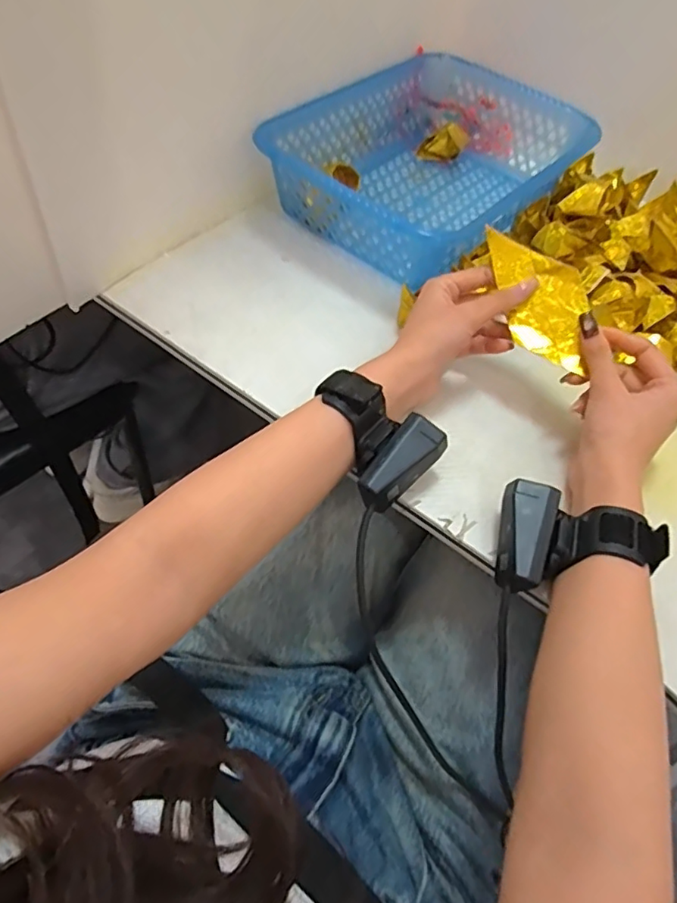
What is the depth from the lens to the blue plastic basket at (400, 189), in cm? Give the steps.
Opposite edges: (303, 226), (572, 106)
True span parallel to the image plane ~ 31.2 cm
Apparent span = sqrt((572 - 303)**2 + (226 - 106)**2) = 295 px
Focal length ~ 560 px
Depth = focal length * true span / apparent span = 560 * 31.2 / 295 = 59.2 cm
